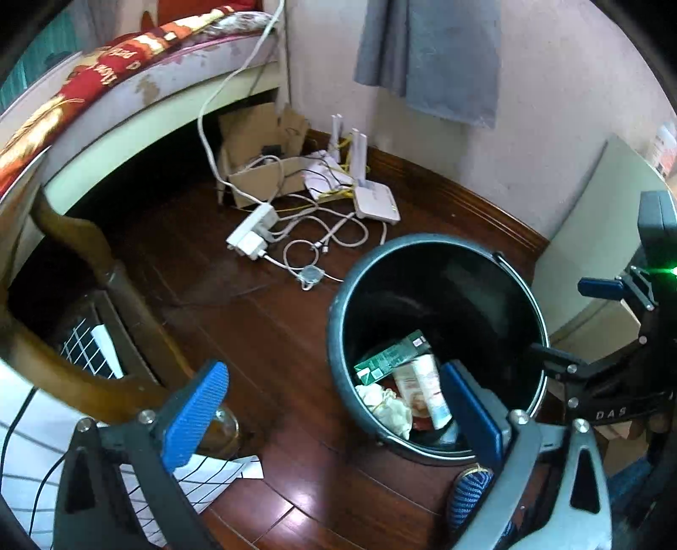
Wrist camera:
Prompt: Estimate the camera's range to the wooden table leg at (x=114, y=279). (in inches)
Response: 17.7 inches

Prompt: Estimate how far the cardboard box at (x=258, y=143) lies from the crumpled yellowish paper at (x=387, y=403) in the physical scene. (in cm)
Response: 84.0 centimeters

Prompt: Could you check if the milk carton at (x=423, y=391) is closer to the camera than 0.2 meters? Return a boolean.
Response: false

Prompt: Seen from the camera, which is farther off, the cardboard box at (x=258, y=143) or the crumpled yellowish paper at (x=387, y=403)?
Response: the cardboard box

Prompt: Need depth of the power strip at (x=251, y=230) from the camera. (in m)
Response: 0.552 meters

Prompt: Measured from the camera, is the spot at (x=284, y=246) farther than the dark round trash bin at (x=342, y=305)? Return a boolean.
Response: true

